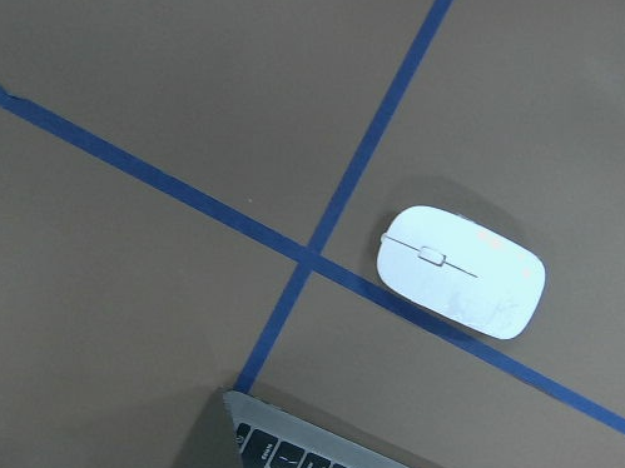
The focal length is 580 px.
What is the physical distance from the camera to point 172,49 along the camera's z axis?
0.309 metres

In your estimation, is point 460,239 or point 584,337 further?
point 584,337

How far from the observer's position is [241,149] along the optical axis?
325 mm

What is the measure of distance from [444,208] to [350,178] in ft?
0.216

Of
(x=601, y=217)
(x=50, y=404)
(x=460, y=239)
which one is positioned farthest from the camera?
(x=601, y=217)

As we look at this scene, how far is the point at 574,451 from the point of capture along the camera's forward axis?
0.416m

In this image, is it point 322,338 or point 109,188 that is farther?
point 322,338

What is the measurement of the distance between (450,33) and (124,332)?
0.261 metres

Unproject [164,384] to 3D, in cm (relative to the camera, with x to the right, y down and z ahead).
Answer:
(-8.3, 8.5, 32.4)

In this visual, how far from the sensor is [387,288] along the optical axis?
1.184ft

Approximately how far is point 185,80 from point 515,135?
210 millimetres

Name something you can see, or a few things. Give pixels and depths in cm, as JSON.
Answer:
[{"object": "mouse", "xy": [461, 273], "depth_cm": 35.1}]

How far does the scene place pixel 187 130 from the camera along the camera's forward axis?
31.5cm

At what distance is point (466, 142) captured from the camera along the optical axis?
1.209 feet

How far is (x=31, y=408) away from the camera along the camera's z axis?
0.996 ft

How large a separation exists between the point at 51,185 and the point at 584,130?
33.4cm

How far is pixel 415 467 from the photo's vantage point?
37.6cm

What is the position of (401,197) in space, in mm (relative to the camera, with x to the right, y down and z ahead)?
(54, -23, 358)
